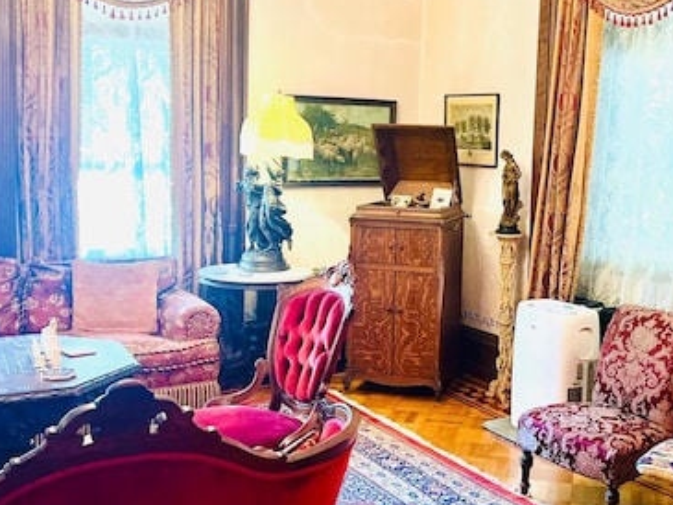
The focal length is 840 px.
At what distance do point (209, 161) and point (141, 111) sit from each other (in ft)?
1.72

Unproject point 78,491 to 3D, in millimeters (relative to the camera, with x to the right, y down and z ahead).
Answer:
(-522, 487, 1820)

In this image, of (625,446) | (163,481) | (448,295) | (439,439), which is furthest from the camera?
(448,295)

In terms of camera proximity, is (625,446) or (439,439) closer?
(625,446)

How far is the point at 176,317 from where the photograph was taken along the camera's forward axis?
5.04m

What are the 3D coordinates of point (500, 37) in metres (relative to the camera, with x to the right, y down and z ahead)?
(1.11, -1.46, 5.56)

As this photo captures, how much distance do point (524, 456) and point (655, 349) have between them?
0.80m

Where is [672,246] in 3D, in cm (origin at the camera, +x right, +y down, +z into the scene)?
(187, -3, 451)

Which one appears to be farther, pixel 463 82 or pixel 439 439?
pixel 463 82

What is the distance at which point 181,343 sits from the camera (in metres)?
4.96

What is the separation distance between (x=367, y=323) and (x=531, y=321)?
1278mm

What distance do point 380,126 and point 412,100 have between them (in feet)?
2.40

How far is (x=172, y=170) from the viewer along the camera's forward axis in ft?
18.2

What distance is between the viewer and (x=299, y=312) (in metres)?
3.93

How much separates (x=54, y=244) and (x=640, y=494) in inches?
144

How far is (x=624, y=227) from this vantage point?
15.8 ft

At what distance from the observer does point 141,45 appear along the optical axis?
5.42 meters

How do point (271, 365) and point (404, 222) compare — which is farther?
point (404, 222)

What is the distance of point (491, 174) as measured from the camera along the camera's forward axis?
5734 mm

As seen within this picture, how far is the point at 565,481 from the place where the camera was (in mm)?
4124

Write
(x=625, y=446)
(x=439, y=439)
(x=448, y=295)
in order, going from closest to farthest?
(x=625, y=446), (x=439, y=439), (x=448, y=295)

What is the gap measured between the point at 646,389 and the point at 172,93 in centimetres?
345

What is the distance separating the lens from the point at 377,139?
5815 mm
